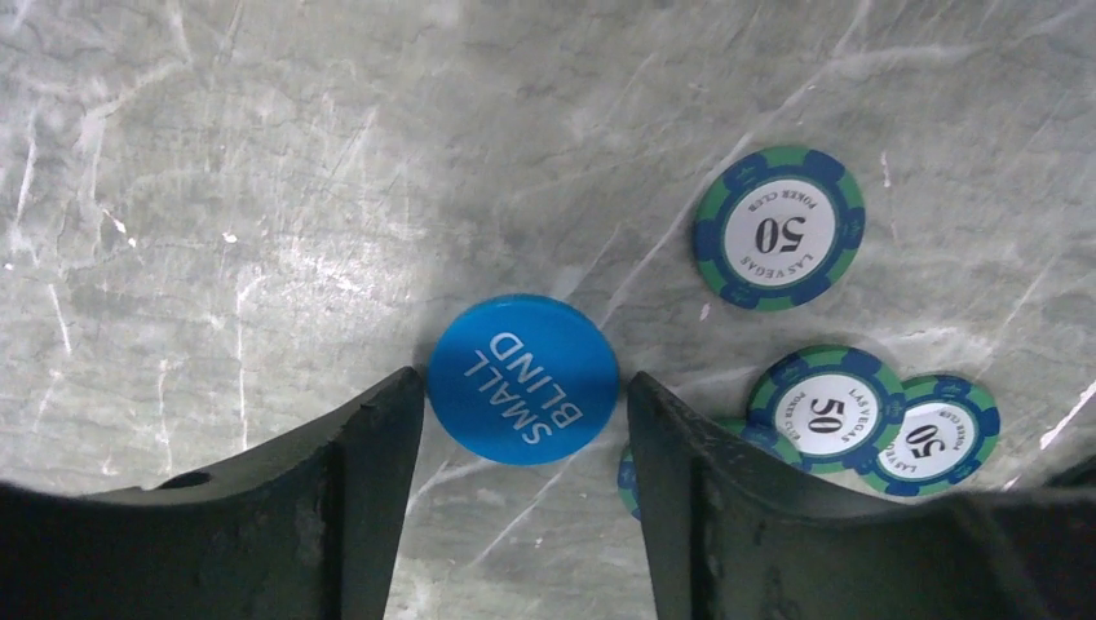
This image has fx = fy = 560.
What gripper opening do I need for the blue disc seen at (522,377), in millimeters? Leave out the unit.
50
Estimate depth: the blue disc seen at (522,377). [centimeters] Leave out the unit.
14.6
